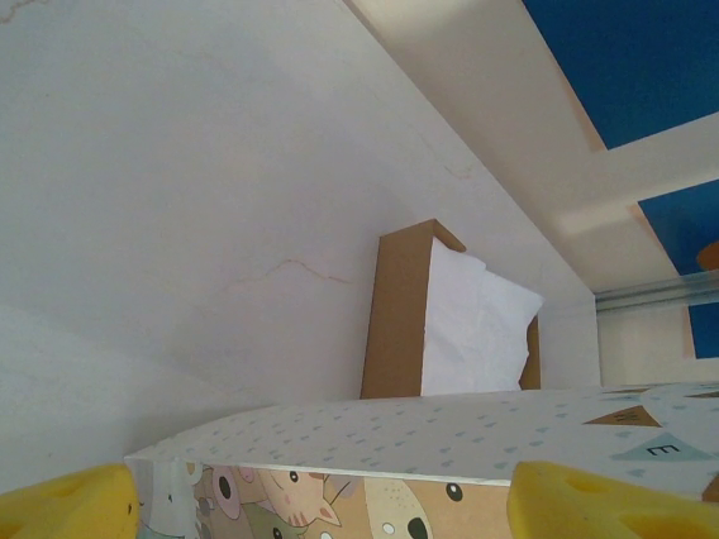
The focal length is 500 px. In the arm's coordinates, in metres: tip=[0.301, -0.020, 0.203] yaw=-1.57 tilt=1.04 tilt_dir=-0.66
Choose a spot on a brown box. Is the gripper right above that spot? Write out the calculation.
Brown box: at (394, 357)
Where the gripper would land: (18, 472)
Gap right in the image ≈ 0.241 m
Gap up in the image ≈ 0.079 m
Image right, in the arm's axes = (cos(yaw), sin(yaw)) = (cos(-1.57), sin(-1.57)) = (0.001, -1.000)
Image up, in the arm's axes = (-sin(yaw), cos(yaw)) = (1.000, 0.001)
Move = gap right · image right + gap up · image up = 0.241 · (0.001, -1.000) + 0.079 · (1.000, 0.001) = (0.079, -0.241) m
Goal = tip + move = (0.301, -0.020) + (0.079, -0.241) = (0.380, -0.261) m
Distance to move = √(0.079² + (-0.241)²) = 0.254 m
Lined up (within 0.02 m)? 0.254 ≥ 0.02, so no
